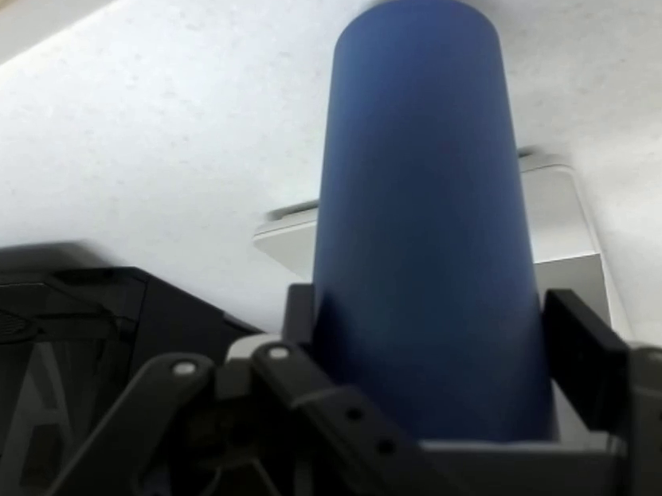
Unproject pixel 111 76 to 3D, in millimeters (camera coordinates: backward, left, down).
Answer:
(-257, 97, -75)

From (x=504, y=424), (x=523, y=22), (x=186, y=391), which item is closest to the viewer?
(x=186, y=391)

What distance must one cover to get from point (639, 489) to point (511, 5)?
0.182m

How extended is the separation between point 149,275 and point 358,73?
12.36 inches

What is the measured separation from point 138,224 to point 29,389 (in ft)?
0.537

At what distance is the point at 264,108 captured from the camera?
27.1 cm

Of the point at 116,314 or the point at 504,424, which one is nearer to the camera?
the point at 504,424

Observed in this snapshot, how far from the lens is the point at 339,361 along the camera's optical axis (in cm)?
14.6

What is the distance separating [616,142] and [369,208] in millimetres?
177

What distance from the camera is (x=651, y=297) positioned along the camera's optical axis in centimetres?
44.4

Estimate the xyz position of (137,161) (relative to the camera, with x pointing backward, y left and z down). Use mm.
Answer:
(-316, 105, -47)

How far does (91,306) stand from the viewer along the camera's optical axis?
415mm

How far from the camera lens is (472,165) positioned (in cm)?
16.5

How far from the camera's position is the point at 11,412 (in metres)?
0.471

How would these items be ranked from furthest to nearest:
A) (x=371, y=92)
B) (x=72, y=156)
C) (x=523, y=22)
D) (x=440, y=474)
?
(x=72, y=156) → (x=523, y=22) → (x=371, y=92) → (x=440, y=474)

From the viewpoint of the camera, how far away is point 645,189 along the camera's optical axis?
31.3 centimetres

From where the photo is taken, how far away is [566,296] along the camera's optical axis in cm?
15.5

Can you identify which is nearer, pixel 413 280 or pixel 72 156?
pixel 413 280

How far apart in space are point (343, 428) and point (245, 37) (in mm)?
184

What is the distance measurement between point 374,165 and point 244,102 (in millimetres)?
120

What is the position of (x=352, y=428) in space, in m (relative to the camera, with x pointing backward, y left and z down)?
(-0.091, -0.003, 0.028)

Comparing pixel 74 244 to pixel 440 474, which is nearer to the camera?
pixel 440 474

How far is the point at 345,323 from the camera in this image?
0.150m
